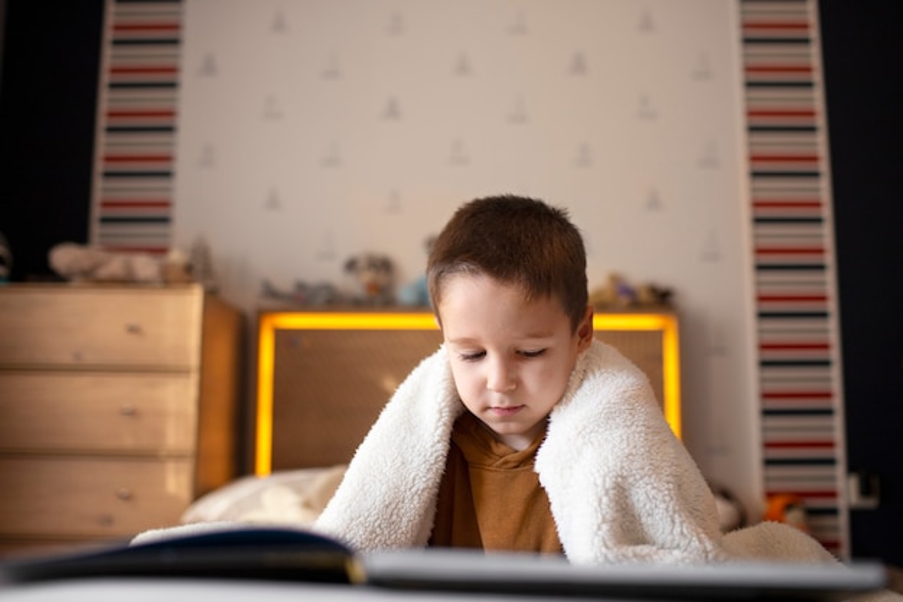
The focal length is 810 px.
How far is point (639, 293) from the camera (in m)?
3.150
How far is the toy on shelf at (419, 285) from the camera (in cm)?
310.5
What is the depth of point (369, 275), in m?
3.225
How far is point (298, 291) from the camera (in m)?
3.156
